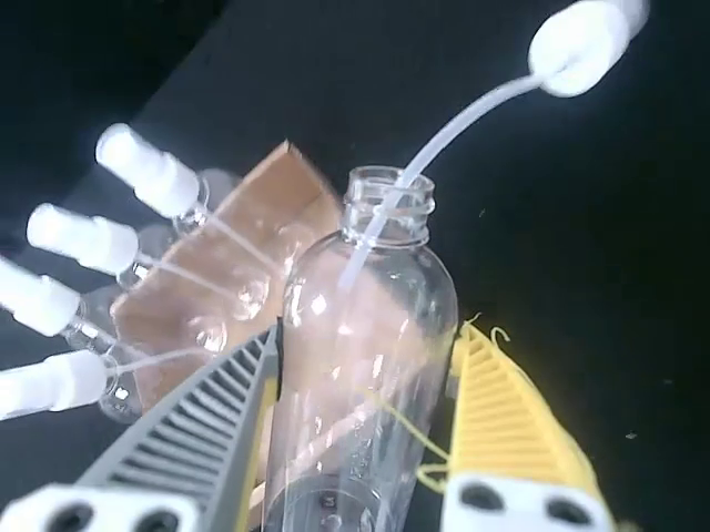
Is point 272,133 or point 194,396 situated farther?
point 272,133

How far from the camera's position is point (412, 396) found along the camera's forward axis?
0.391 ft

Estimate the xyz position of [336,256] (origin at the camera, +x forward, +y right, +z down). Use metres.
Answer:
(0.118, -0.001, -0.001)

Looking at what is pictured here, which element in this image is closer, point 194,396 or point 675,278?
point 194,396

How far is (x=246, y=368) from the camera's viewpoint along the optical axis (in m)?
0.110

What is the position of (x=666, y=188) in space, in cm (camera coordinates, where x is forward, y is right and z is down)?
(24.4, 15.6, -3.4)

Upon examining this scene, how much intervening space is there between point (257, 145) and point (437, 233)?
16.9cm

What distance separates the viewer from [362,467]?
124 mm

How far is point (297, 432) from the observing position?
0.127 metres

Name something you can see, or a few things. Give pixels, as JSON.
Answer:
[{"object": "cardboard box", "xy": [266, 211]}]

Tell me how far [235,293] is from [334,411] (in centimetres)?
22.0

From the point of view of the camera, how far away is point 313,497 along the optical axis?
0.130 m

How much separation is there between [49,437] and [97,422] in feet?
0.192

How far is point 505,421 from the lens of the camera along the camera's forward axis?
0.094 m

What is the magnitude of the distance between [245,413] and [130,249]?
0.170m

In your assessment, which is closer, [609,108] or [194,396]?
[194,396]

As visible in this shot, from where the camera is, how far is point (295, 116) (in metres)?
0.376

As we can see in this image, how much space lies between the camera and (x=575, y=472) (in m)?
0.079
